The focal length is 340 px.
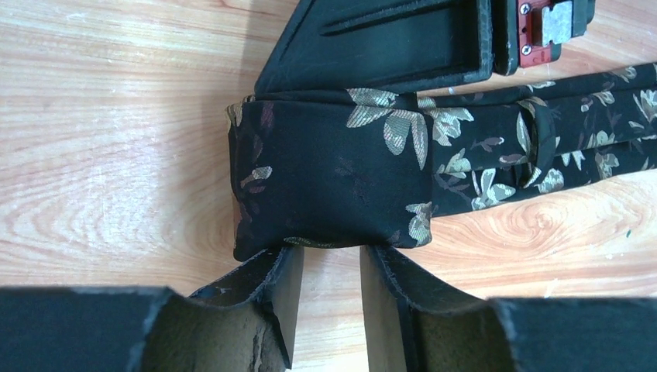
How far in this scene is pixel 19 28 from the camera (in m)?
0.11

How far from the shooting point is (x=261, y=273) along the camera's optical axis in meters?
0.09

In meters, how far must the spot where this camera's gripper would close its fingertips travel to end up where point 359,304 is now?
0.05

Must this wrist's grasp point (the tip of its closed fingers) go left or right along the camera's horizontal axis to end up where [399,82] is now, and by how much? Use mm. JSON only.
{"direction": "right", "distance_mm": 22}

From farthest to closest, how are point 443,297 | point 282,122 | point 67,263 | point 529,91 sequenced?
point 529,91, point 67,263, point 282,122, point 443,297

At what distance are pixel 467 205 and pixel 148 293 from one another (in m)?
0.16

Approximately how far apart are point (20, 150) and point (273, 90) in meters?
0.09

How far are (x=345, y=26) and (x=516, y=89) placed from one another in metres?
0.12

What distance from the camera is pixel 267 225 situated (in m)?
0.11

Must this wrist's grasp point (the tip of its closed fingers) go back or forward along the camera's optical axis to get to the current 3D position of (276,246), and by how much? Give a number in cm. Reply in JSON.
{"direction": "back", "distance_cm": 3.9}

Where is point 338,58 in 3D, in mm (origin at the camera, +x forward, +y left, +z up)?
(110, -1, 43)

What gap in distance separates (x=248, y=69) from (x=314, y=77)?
3.8 centimetres

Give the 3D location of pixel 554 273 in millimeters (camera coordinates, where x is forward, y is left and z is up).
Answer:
(228, -151, -59)

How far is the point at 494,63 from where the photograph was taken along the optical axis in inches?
3.83

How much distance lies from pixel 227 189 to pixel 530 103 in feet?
0.51

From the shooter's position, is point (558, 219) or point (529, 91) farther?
point (558, 219)

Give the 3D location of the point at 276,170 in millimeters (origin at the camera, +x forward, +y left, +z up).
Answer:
(103, 18, 6)

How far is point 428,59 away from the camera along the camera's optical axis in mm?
106

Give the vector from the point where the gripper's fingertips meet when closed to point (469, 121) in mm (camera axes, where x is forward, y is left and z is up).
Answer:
(11, -66, 50)

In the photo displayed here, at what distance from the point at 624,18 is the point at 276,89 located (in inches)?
9.63

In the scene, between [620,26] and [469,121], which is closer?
[469,121]

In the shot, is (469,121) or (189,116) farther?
(469,121)

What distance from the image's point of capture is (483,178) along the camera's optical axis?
6.79 inches

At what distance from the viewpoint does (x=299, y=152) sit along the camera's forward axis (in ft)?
0.33

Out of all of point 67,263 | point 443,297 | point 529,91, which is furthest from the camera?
point 529,91

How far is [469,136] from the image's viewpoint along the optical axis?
0.16 metres

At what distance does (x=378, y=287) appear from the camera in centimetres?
8.8
